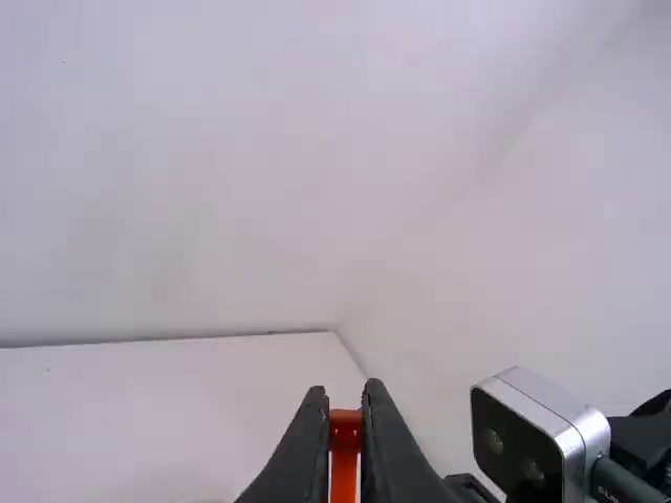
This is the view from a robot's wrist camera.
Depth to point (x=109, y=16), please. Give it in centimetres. 33.4 cm
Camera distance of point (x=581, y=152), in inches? 32.9 in
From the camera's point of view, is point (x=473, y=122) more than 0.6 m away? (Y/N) Y
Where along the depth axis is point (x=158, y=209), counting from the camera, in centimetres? 48.9 cm
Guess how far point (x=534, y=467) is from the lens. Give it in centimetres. 13.6 cm
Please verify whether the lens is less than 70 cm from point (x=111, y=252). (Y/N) Y
